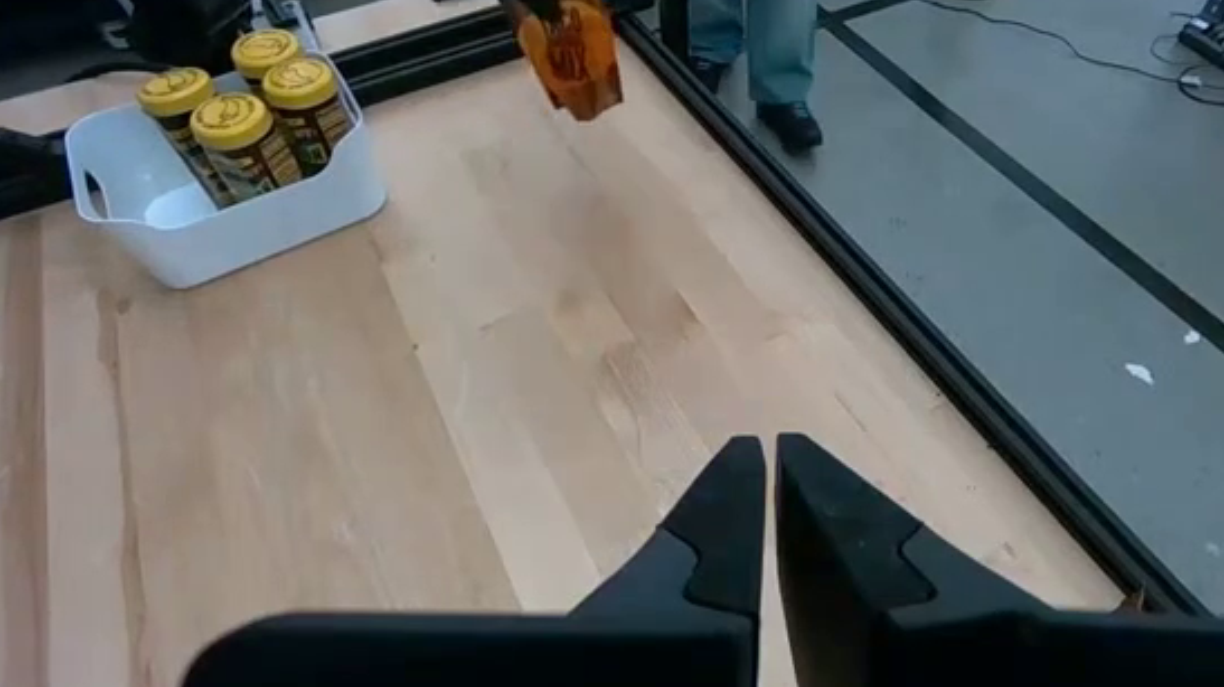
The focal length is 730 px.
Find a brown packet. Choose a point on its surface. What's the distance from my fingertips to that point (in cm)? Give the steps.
Where the fingertips would meet: at (764, 459), depth ≈ 10.9 cm
Brown packet: at (569, 45), depth ≈ 47.6 cm
Forward = object depth − fingertip depth = 47.6 − 10.9 = 36.7 cm
Right of the fingertips ≈ -9.2 cm
Down from the fingertips ≈ -20.9 cm
Total distance = √(forward² + right² + down²) = √(36.7² + (-9.2)² + (-20.9)²) = 43.2 cm
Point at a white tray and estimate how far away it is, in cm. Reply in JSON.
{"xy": [191, 240], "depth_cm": 51.9}
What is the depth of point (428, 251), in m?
0.571
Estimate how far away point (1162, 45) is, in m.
2.222
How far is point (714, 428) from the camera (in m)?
0.473
